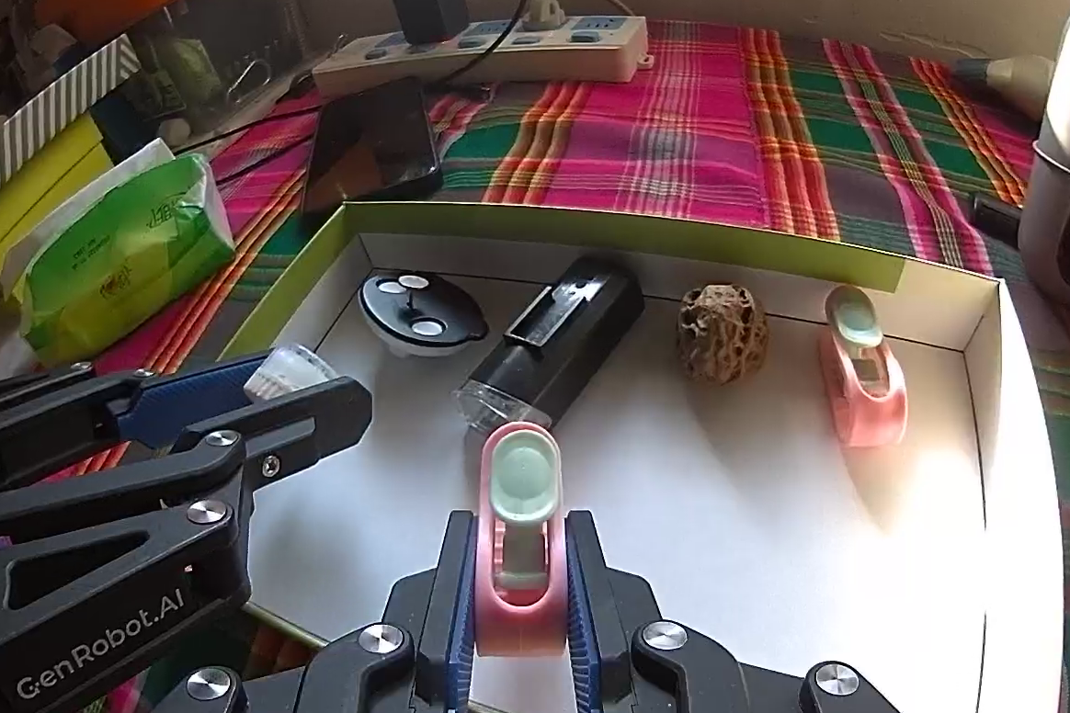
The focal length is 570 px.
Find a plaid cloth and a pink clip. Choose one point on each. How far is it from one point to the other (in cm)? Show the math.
Plaid cloth: pixel (749, 129), depth ≈ 26.1 cm
Pink clip: pixel (519, 514), depth ≈ 10.9 cm
Gap in the image plane ≈ 20.5 cm
Depth gap = 26.1 − 10.9 = 15.2 cm
Total distance = √(gap in the image plane² + depth gap²) = √(20.5² + 15.2²) = 25.5 cm
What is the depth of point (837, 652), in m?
0.113
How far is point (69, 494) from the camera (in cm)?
7.7
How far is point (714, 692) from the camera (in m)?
0.063
